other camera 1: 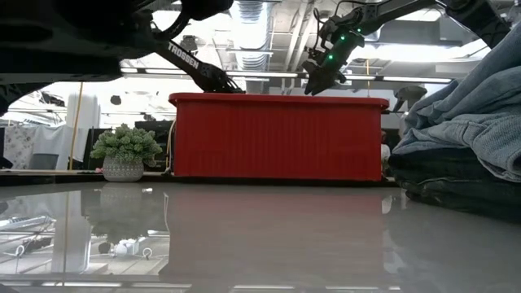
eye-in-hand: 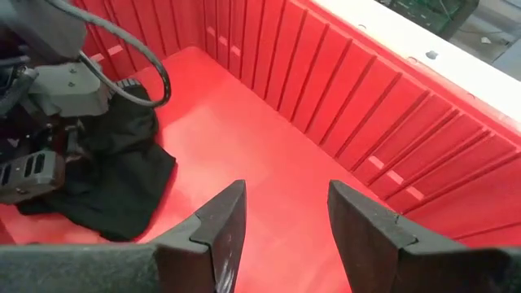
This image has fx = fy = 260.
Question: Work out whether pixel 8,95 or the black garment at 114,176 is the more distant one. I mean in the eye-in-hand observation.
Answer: The black garment at 114,176.

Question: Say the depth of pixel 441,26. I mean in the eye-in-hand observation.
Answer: About 196.5 cm.

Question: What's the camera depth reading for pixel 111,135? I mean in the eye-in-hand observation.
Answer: About 35.2 cm.

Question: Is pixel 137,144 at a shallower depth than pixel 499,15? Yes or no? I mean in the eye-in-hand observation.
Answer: Yes.

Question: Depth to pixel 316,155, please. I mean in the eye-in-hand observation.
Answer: About 42.8 cm.

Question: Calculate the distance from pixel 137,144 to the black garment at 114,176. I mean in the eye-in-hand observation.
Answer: About 5.1 cm.

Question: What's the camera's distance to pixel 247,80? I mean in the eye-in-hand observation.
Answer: About 47.3 cm.

